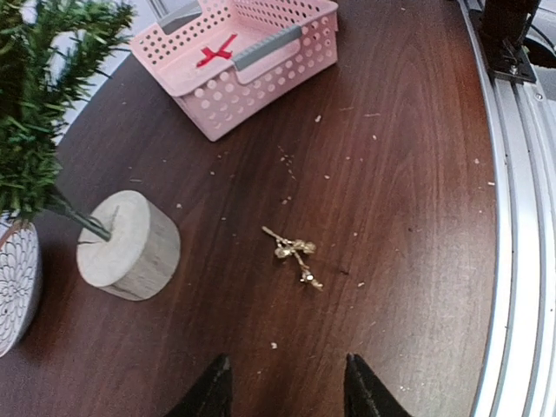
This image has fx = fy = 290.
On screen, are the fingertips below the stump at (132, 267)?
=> yes
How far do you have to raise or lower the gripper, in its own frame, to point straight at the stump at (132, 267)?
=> down 3 cm
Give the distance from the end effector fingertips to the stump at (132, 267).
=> around 17 cm
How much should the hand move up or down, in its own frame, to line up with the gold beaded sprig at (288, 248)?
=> down 3 cm
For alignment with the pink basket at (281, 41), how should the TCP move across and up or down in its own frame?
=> left 1 cm; up 14 cm
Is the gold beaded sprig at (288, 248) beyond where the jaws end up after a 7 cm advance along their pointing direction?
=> yes
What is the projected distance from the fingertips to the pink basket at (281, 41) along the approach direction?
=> around 24 cm
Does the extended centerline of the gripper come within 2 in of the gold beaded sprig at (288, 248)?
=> yes
